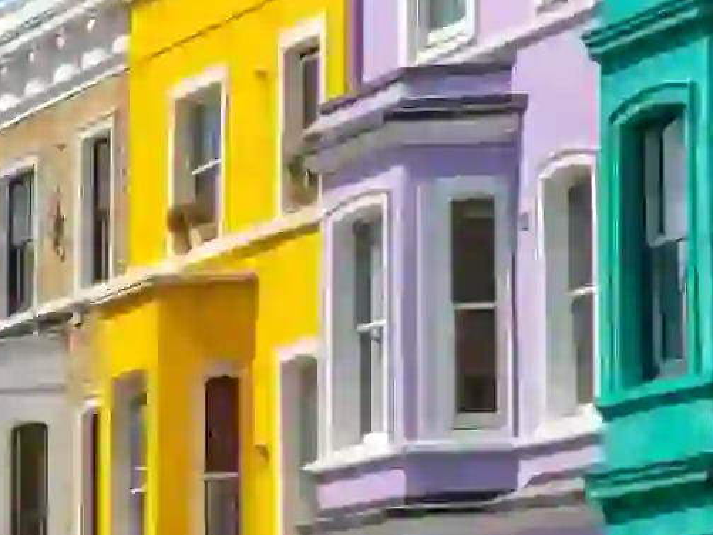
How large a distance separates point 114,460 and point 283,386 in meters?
2.94

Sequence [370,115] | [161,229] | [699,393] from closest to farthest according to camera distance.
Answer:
[699,393]
[370,115]
[161,229]

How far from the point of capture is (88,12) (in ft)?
138

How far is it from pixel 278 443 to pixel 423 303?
405 cm

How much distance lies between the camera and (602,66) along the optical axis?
30419mm

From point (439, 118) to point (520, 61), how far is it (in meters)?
0.83

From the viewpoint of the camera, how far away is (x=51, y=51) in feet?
142

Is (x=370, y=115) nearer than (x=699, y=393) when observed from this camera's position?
No

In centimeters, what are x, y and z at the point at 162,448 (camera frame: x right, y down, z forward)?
(-182, 171, 3833)

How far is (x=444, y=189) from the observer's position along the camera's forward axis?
1330 inches

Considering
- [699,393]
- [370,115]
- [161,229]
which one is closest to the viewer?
[699,393]

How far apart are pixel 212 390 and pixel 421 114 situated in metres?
5.68

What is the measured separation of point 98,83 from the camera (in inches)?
1655

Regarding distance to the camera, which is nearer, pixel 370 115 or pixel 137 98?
pixel 370 115

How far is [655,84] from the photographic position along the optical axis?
29.4 meters

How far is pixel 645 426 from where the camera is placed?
96.6 feet

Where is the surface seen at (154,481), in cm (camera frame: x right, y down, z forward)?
(-190, 201, 3830)

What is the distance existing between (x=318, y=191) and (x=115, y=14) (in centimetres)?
561

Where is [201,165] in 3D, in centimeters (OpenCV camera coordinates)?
(-152, -100, 3990)

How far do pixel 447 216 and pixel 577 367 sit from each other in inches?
76.4

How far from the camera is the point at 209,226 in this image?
130ft

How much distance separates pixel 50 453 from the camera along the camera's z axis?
138 feet

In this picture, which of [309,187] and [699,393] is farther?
[309,187]
